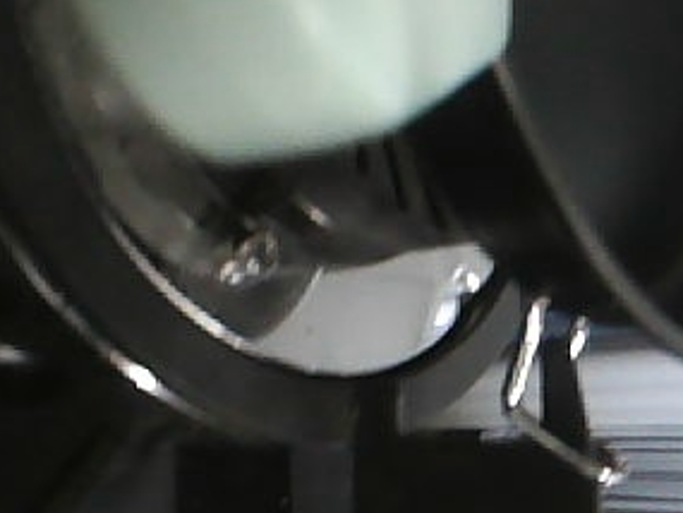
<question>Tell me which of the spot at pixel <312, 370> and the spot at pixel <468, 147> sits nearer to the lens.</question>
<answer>spot at pixel <468, 147></answer>
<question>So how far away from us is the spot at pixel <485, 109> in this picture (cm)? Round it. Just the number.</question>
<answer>14</answer>
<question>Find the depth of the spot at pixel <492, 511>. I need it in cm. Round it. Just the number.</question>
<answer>20</answer>
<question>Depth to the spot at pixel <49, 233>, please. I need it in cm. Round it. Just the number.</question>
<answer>18</answer>
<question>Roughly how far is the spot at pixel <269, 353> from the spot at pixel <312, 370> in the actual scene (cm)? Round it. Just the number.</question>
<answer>1</answer>
